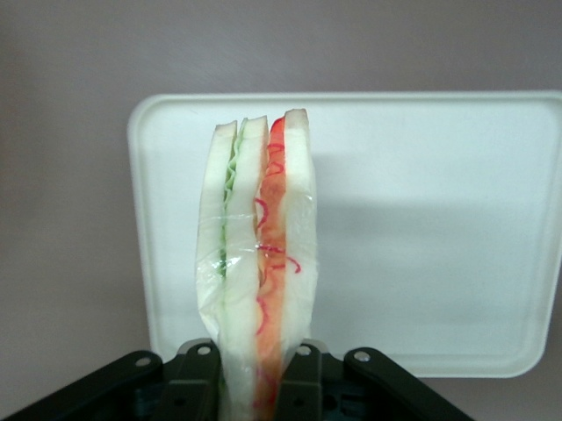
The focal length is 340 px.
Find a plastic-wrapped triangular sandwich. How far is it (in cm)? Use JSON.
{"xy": [256, 240], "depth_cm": 12.8}
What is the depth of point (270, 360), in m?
0.111
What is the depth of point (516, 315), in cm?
32.6
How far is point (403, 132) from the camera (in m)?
0.290
